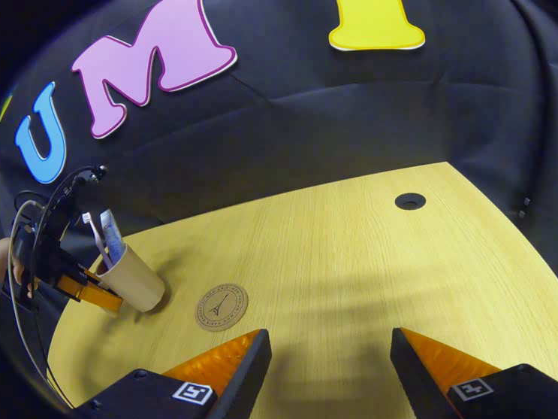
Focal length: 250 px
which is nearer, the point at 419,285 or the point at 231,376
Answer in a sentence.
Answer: The point at 231,376 is closer to the camera.
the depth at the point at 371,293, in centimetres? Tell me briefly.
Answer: Close to 25.0 cm.
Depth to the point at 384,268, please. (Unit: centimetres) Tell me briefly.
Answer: 27.5 cm.
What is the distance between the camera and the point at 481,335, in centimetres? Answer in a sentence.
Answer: I'd estimate 13.8 cm.
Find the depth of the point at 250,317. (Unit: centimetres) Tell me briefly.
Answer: Looks like 28.8 cm.
